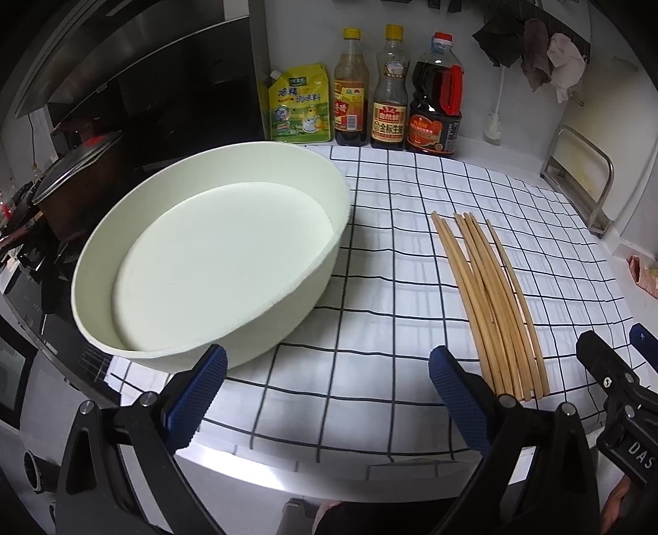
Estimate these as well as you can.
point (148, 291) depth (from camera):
8.2 in.
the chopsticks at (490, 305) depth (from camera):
8.5 in.
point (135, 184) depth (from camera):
11.9 in.
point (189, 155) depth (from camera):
18.9 in.
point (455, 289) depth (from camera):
9.0 in.
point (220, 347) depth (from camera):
3.9 in.
